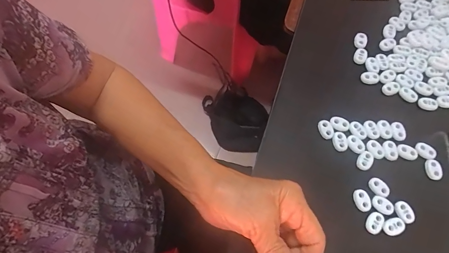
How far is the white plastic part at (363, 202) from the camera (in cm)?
30.5
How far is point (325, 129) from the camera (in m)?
0.328
